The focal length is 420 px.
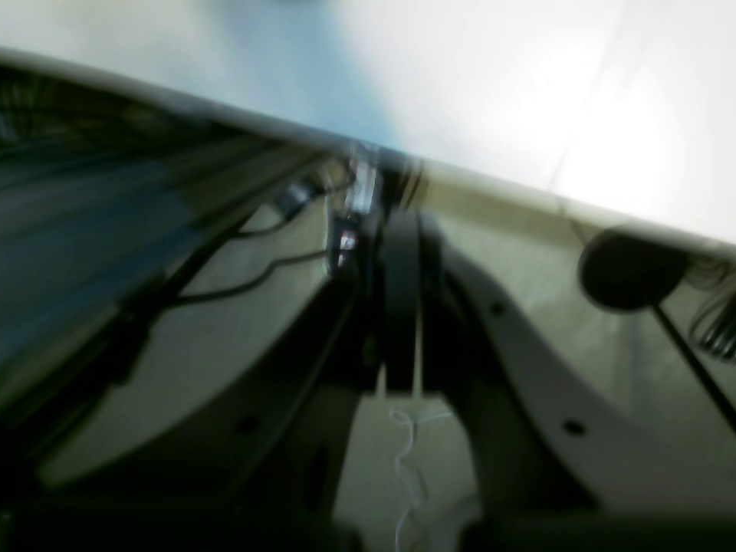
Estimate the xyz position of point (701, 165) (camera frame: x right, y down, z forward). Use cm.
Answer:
(11.8, -3.9, 13.7)

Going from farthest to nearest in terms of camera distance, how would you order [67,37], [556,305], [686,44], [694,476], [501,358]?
[556,305] → [67,37] → [686,44] → [501,358] → [694,476]

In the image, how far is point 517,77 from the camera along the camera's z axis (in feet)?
0.454

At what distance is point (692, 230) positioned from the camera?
14.8cm

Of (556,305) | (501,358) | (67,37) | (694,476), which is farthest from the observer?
(556,305)

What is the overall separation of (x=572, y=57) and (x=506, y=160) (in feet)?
0.127

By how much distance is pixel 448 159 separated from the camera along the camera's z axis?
156mm

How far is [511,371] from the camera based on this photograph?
66mm

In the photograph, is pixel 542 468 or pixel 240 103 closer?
pixel 542 468

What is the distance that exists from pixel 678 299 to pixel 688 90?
678 millimetres

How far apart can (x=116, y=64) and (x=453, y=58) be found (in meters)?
0.127

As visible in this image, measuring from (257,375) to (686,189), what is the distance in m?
0.159

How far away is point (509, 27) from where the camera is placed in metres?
0.133

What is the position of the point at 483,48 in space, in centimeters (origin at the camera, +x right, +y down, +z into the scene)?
(3.9, -7.6, 13.7)

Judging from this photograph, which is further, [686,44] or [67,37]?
[67,37]

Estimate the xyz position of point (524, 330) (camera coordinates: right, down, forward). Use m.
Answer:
(0.029, 0.010, 0.075)

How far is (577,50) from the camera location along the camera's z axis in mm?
131

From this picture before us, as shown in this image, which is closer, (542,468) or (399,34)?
(542,468)

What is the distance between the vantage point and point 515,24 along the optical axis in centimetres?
13.2

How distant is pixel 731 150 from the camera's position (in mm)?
134

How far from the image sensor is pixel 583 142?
142 mm

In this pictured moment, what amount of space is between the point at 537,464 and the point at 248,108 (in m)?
0.157
